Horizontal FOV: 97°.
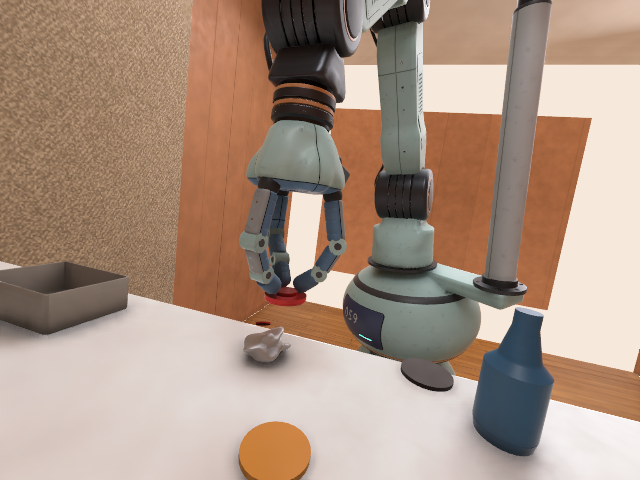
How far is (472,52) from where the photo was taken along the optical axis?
257.0cm

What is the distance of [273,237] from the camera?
0.310 m

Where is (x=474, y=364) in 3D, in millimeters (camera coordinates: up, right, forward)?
(-950, 1179, 2173)

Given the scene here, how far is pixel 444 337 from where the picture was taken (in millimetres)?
584

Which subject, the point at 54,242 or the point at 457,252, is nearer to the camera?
the point at 54,242

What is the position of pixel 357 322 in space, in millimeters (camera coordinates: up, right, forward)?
(-191, 87, 658)

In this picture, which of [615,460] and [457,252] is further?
[457,252]

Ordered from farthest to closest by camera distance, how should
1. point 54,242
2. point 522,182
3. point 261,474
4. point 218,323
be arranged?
point 54,242
point 522,182
point 218,323
point 261,474

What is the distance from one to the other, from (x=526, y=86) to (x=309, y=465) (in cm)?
59.9

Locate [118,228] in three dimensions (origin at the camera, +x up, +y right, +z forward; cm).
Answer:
(4.2, -73.2, 103.5)

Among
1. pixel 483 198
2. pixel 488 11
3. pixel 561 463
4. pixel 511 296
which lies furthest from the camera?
pixel 483 198

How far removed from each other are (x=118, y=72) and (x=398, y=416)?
1.244 metres

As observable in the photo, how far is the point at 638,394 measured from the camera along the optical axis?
2.040 m

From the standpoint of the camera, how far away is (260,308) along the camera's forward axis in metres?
2.705

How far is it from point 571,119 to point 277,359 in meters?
5.056

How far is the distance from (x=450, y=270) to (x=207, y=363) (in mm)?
549

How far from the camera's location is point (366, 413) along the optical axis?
0.283 metres

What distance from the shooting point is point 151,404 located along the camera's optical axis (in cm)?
26.0

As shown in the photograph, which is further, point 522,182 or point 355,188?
point 355,188

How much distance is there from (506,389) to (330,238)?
207 millimetres

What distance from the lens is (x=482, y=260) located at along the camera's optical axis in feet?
13.603

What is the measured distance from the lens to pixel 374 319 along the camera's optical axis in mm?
622

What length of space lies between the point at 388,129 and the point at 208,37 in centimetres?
147.0
